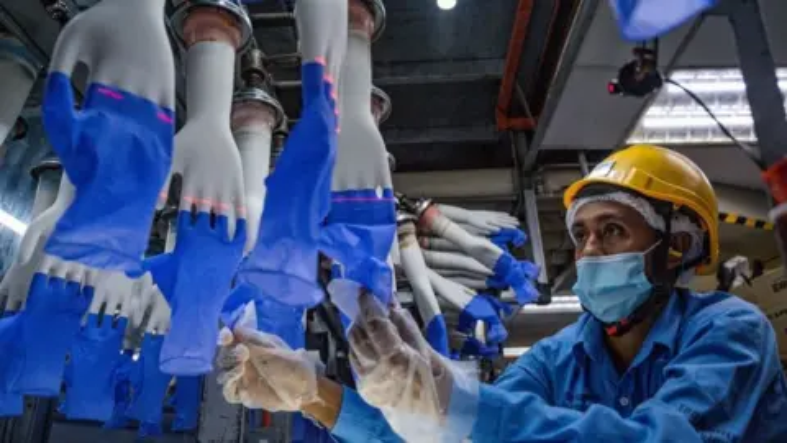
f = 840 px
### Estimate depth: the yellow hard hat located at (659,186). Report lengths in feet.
The depth is 4.6 feet.

